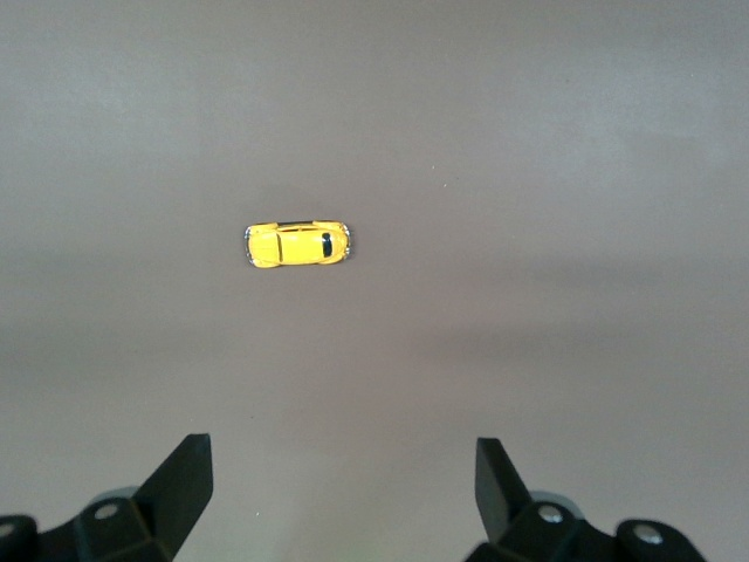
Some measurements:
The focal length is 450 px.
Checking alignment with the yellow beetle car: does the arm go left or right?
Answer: left
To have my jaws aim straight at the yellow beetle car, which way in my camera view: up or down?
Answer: up
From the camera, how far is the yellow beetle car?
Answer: 0.468 m
